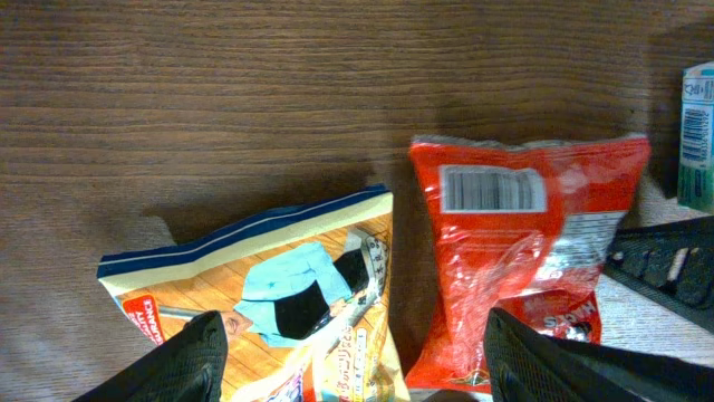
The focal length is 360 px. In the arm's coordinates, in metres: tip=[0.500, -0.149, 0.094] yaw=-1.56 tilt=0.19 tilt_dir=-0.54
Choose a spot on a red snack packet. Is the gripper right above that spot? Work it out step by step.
Red snack packet: at (529, 201)
Going straight down, the gripper lands at: (340, 230)
Error right in the picture ≈ 0.081 m
Error up in the picture ≈ 0.016 m
Picture right, in the arm's axes = (cos(yaw), sin(yaw)) = (cos(-1.56), sin(-1.56)) = (0.011, -1.000)
Picture up, in the arm's axes = (-sin(yaw), cos(yaw)) = (1.000, 0.011)
Move = error right × picture right + error up × picture up = 0.081 × (0.011, -1.000) + 0.016 × (1.000, 0.011) = (0.017, -0.081) m
Target = tip + move = (0.500, -0.149) + (0.017, -0.081) = (0.517, -0.230) m
Distance to move = √(0.017² + (-0.081)²) = 0.083 m
Lined up (within 0.02 m)? 0.083 ≥ 0.02, so no
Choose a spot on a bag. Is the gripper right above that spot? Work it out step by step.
Bag: at (288, 269)
Going straight down, the gripper lands at: (340, 230)
Error right in the picture ≈ -0.023 m
Error up in the picture ≈ -0.015 m
Picture right, in the arm's axes = (cos(yaw), sin(yaw)) = (cos(-1.56), sin(-1.56)) = (0.011, -1.000)
Picture up, in the arm's axes = (-sin(yaw), cos(yaw)) = (1.000, 0.011)
Move = error right × picture right + error up × picture up = -0.023 × (0.011, -1.000) + (-0.015) × (1.000, 0.011) = (-0.015, 0.023) m
Target = tip + move = (0.500, -0.149) + (-0.015, 0.023) = (0.485, -0.126) m
Distance to move = √((-0.015)² + 0.023²) = 0.027 m
Lined up (within 0.02 m)? 0.027 ≥ 0.02, so no
